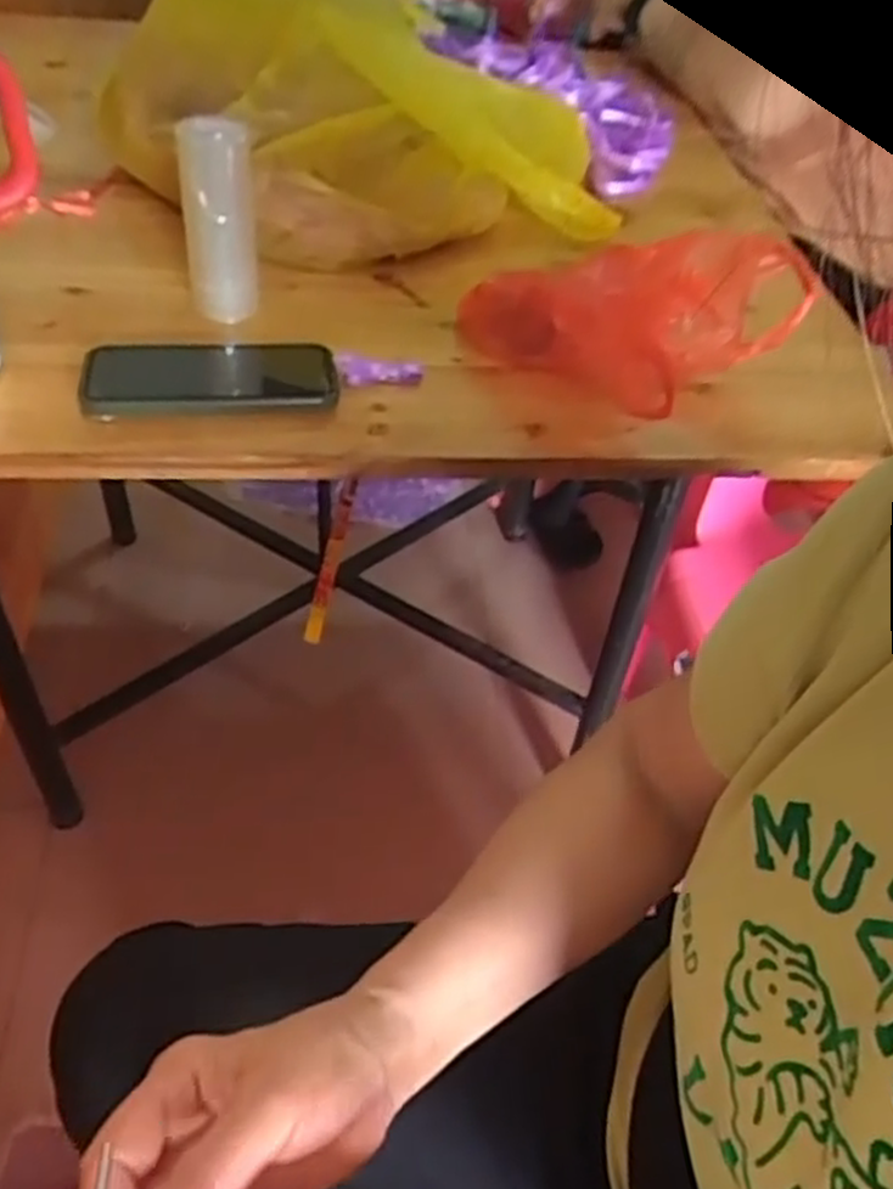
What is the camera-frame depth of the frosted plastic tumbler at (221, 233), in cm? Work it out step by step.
Edges: (212, 116), (225, 324)
True span across the line of sight ≈ 14.5 cm
Span in the image = √((225 - 212)² + (324 - 116)²) = 208 px
Focal length ≈ 940 px
Distance = focal length · true span / span in the image = 940 · 14.5 / 208 = 65.5 cm
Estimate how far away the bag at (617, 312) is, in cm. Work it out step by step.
Edges: (482, 355), (812, 271)
True span across the line of sight ≈ 24.4 cm
Span in the image = √((812 - 482)² + (355 - 271)²) = 341 px
Distance = focal length · true span / span in the image = 940 · 24.4 / 341 = 67.3 cm
